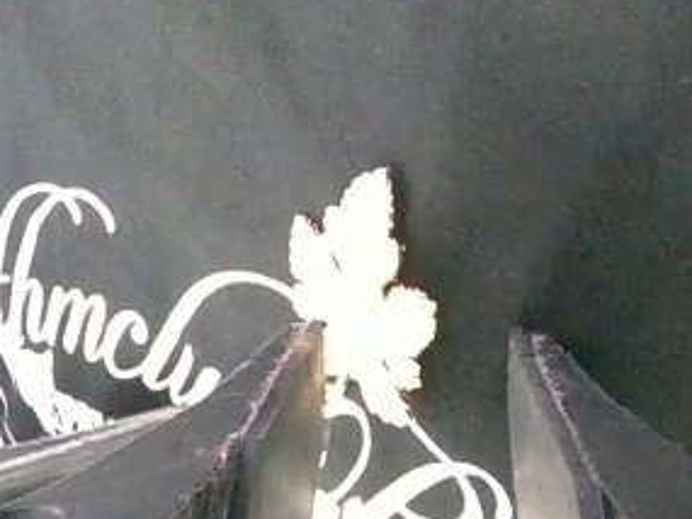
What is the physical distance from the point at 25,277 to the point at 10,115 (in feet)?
0.137

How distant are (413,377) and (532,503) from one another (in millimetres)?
58

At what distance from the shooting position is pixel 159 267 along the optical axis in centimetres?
20.7

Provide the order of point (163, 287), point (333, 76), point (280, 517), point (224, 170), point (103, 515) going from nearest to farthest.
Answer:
point (103, 515) < point (280, 517) < point (333, 76) < point (224, 170) < point (163, 287)

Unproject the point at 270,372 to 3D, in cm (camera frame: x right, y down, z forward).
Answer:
(-0.9, 1.4, 12.1)

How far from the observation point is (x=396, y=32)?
0.148 meters

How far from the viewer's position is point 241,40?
0.172m

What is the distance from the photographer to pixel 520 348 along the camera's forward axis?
0.433 ft

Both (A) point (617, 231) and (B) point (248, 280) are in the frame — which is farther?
(B) point (248, 280)

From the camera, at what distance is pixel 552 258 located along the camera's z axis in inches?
5.50

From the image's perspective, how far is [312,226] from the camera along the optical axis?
0.562 ft

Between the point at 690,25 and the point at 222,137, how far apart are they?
9.4 cm

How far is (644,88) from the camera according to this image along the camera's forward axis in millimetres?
123

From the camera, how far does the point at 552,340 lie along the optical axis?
0.141 metres

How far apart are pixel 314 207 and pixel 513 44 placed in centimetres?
5.1

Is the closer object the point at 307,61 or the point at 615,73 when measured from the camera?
the point at 615,73

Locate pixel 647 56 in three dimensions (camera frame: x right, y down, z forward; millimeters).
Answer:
(40, -27, 122)

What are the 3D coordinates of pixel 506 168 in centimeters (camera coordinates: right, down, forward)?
(2.4, -1.4, 14.1)

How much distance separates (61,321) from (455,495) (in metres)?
0.119

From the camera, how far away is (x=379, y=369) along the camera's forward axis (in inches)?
6.59

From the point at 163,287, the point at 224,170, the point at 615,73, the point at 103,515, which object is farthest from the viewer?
the point at 163,287

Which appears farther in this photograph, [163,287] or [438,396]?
[163,287]
